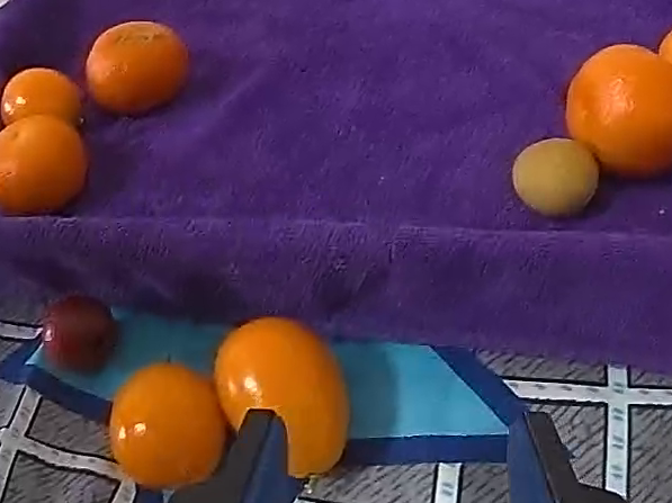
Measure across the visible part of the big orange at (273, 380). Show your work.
Actual size: about 3.9 cm
Edge pixels: (223, 341), (348, 439)
Size in the image = sqrt((348 - 223)^2 + (439 - 341)^2) = 159 px
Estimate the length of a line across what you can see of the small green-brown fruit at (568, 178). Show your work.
Actual size: about 2.6 cm
Edge pixels: (511, 178), (599, 178)
Size in the image = 599 - 511 = 88 px
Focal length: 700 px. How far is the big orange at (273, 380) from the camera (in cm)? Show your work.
Depth = focal length * actual size / size in the image = 700 * 3.9 / 159 = 17.2 cm
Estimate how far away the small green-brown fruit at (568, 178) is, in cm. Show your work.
Depth = focal length * actual size / size in the image = 700 * 2.6 / 88 = 20.7 cm
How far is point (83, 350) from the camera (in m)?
0.188
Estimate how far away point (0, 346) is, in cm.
20.5
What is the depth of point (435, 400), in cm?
18.1
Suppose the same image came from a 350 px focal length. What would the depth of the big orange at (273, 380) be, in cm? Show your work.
Depth = focal length * actual size / size in the image = 350 * 3.9 / 159 = 8.6 cm
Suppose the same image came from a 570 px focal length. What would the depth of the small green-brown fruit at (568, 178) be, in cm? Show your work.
Depth = focal length * actual size / size in the image = 570 * 2.6 / 88 = 16.8 cm
